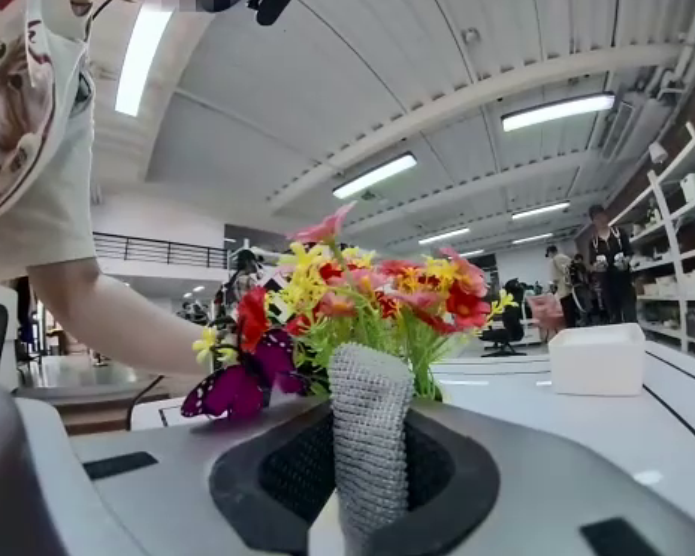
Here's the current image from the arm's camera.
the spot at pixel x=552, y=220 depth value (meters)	4.20
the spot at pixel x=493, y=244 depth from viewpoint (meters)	5.03
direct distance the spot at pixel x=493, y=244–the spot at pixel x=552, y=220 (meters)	1.62
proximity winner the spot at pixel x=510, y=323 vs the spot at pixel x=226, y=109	spot at pixel x=226, y=109
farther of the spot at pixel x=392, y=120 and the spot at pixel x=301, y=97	spot at pixel x=392, y=120
